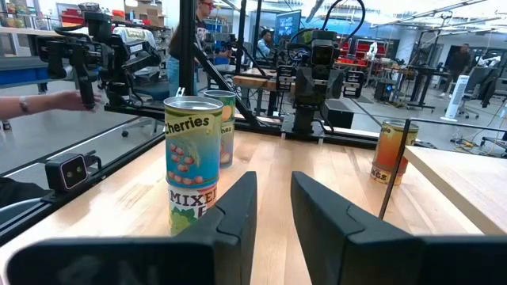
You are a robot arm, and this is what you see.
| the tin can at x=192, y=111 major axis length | 0.108 m. |
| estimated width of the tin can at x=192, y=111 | 0.061 m. |
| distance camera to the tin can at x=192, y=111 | 0.270 m. |
